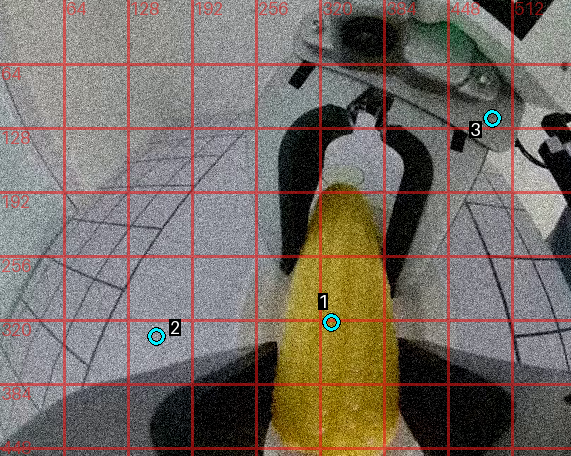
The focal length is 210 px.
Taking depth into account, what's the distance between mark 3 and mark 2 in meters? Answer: Somewhere around 0.227 metres.
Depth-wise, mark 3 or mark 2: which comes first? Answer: mark 3
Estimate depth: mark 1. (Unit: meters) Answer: Estimated at 0.075 metres.
